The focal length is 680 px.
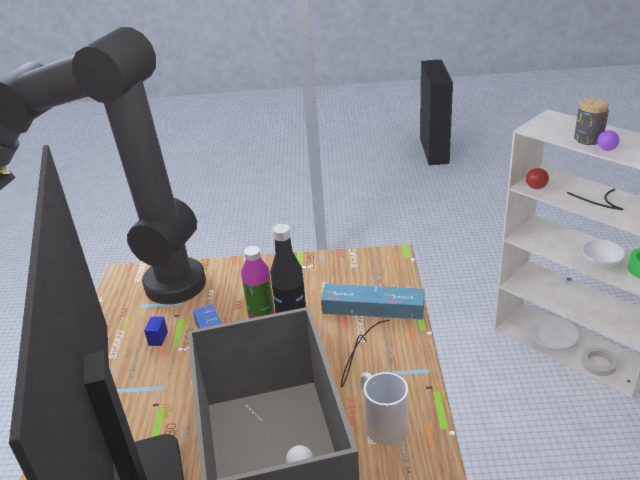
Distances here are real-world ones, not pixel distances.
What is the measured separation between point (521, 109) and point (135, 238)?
3218 mm

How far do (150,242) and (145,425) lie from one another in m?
0.36

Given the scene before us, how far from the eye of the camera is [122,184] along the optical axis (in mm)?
3608

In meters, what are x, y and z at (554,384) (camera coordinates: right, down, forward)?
(0.777, 0.479, 2.244)

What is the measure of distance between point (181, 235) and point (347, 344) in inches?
15.66

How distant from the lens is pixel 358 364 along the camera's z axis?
4.041ft

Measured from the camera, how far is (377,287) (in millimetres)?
1354

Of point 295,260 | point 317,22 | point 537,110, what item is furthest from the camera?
point 317,22

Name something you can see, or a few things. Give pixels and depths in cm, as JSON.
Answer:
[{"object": "block", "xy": [156, 331], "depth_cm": 128.8}]

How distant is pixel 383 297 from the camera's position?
4.354 feet

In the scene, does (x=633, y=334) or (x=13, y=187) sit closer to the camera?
(x=633, y=334)

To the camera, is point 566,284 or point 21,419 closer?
point 21,419

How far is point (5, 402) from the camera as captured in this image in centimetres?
234.8

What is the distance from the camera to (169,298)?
4.591 ft

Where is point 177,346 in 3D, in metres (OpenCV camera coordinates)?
(-0.275, 0.205, 1.305)

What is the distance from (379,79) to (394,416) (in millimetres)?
3774

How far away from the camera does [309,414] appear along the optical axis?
3.735 ft

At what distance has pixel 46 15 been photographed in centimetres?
430.4
